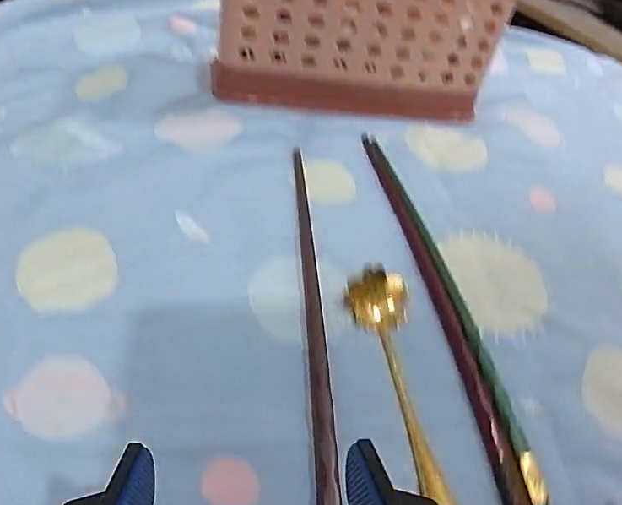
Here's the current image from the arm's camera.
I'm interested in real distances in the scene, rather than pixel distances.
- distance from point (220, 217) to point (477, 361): 5 inches
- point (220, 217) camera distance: 10 inches
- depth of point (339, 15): 11 inches
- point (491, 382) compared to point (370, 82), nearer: point (491, 382)
